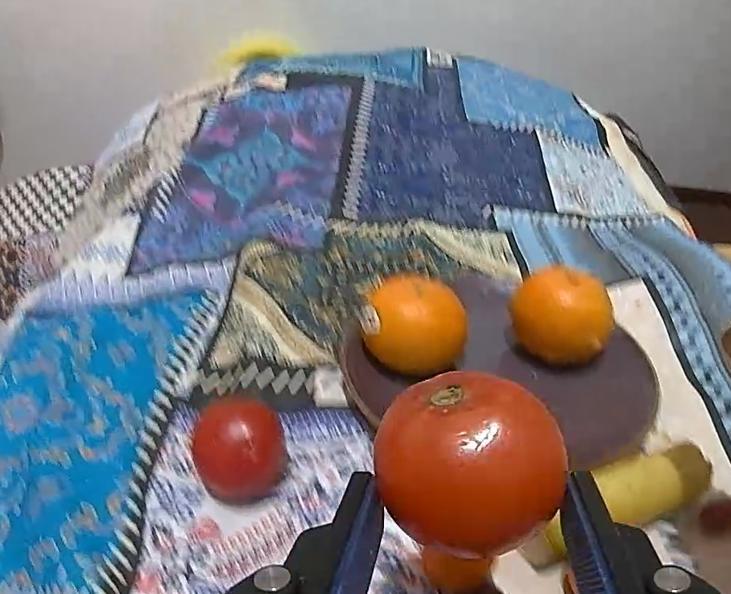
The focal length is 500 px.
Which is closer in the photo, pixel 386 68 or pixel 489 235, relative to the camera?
pixel 489 235

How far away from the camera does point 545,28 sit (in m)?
1.306

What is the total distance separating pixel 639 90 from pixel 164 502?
1840 mm

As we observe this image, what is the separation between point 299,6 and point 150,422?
1.276m

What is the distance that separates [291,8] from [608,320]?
4.191 feet

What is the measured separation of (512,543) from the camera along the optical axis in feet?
0.319

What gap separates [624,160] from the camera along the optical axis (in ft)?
1.924

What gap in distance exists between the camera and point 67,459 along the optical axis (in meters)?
0.239

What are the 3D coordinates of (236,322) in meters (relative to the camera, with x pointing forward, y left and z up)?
(0.336, 0.090, -0.016)

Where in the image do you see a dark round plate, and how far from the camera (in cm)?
[603, 396], 27.2 cm

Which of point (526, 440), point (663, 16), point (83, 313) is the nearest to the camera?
point (526, 440)

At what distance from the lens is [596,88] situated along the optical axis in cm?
145.4

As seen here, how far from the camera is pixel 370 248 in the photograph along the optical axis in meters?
0.420

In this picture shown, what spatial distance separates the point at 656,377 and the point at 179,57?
139.8 cm

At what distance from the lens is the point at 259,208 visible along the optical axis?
444 mm

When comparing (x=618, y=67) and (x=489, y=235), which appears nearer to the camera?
(x=489, y=235)

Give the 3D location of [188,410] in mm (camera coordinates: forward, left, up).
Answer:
(273, 106, -62)

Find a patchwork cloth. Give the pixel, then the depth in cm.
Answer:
[72,420], 26.6 cm

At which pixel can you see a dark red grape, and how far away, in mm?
(720,514), 188 mm

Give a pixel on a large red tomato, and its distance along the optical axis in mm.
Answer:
(472,462), 95 mm

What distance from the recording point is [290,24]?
4.012ft
